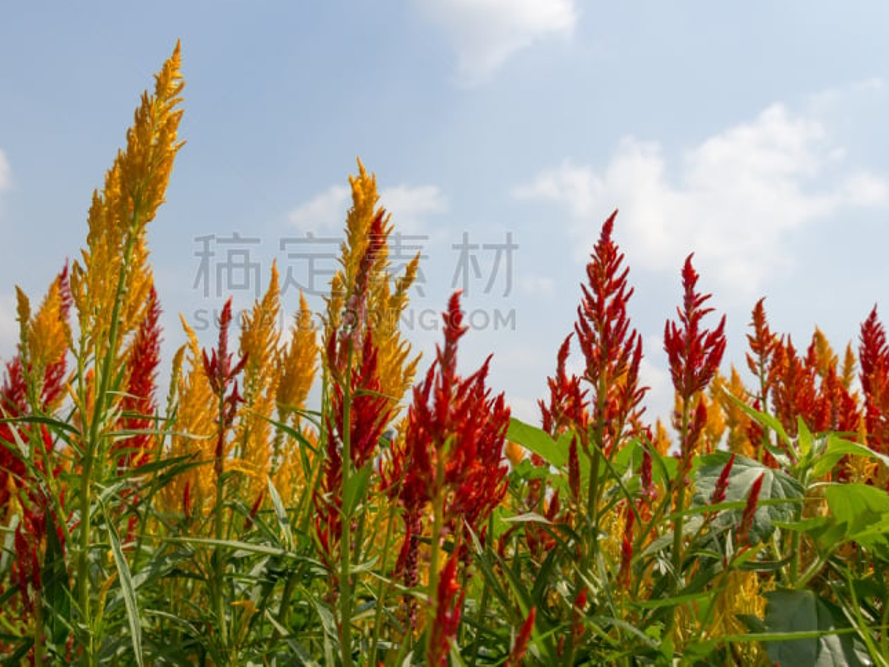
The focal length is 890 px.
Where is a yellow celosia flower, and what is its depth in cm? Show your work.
Position in the image: (128, 221)
Opposite edges: (90, 353), (178, 47)
Span in pixels = √((178 − 90)² + (353 − 47)²) = 318 px
Actual span ≈ 24.1 cm
Distance from the camera = focal length × actual span ÷ span in pixels = 890 × 24.1 ÷ 318 = 67.4 cm
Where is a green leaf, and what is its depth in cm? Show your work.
Position in the image: (742, 487)
Opposite edges: (699, 466), (798, 511)
Span in pixels = √((798 − 699)² + (511 − 466)²) = 109 px
Actual span ≈ 8.0 cm
Distance from the camera = focal length × actual span ÷ span in pixels = 890 × 8.0 ÷ 109 = 65.3 cm
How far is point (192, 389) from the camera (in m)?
0.81
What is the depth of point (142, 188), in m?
0.66
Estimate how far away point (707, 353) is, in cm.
57.8
